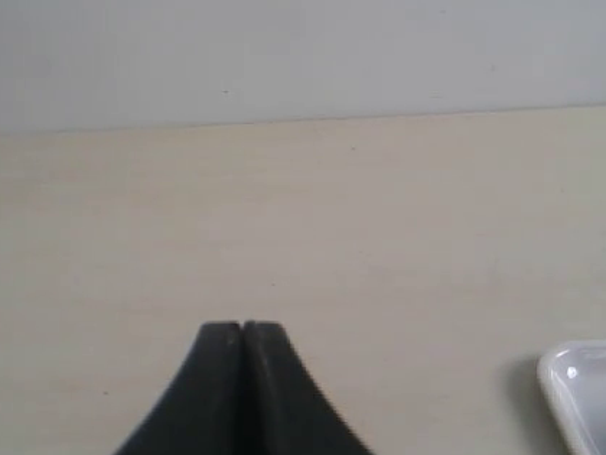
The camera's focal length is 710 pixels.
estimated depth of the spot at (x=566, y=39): 68.5 centimetres
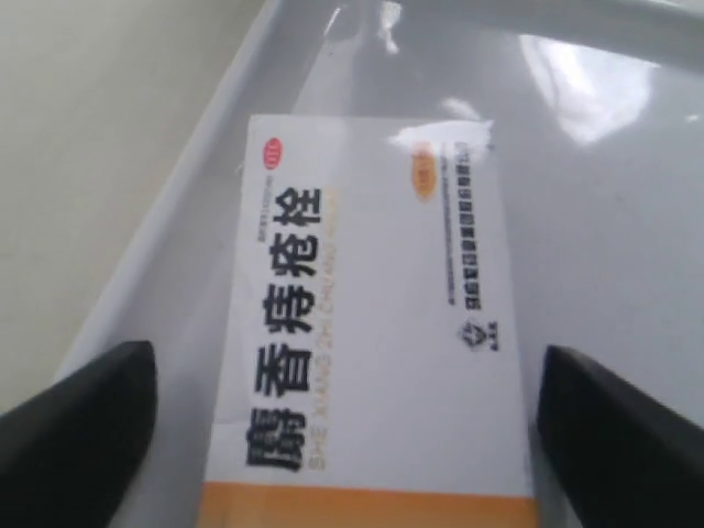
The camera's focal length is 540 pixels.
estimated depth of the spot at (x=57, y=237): 14.5 centimetres
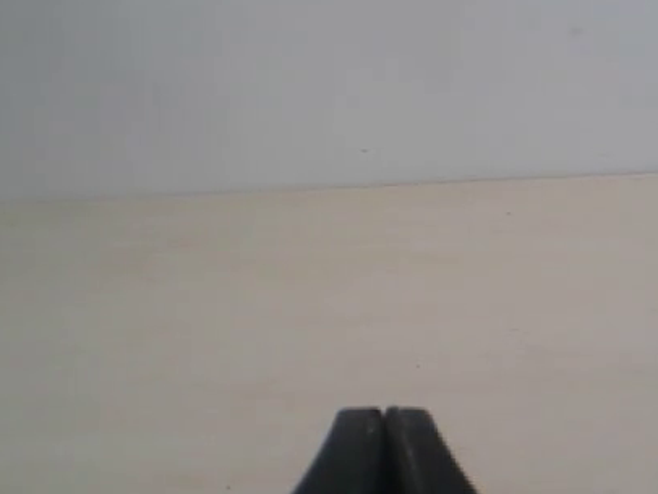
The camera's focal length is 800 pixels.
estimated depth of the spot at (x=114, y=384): 49.6 centimetres
